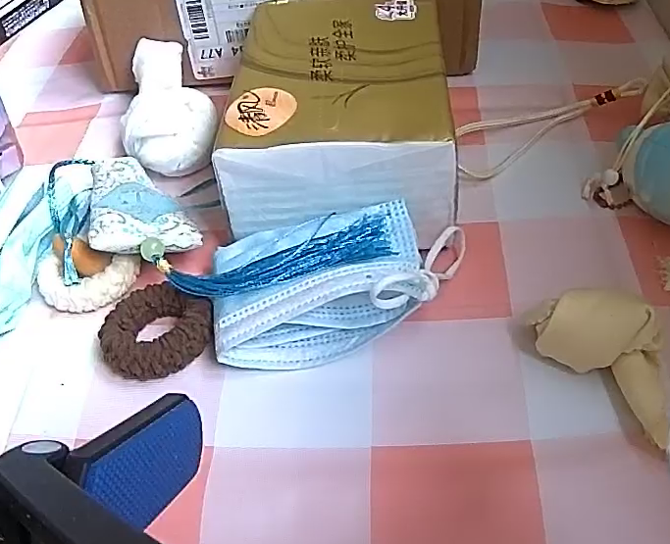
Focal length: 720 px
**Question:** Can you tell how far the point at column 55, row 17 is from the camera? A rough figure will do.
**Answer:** ~52 cm

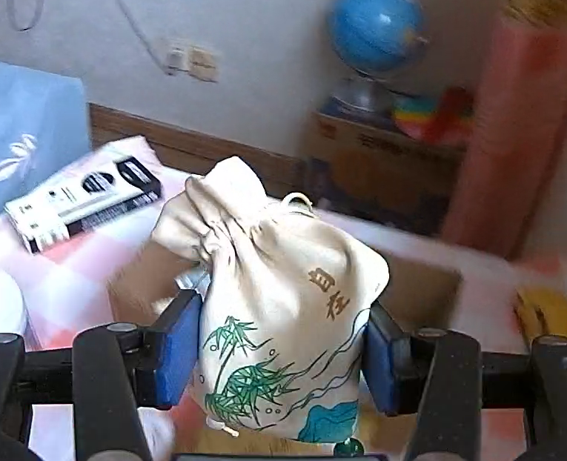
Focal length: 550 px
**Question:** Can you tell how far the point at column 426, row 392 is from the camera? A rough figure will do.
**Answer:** ~8 cm

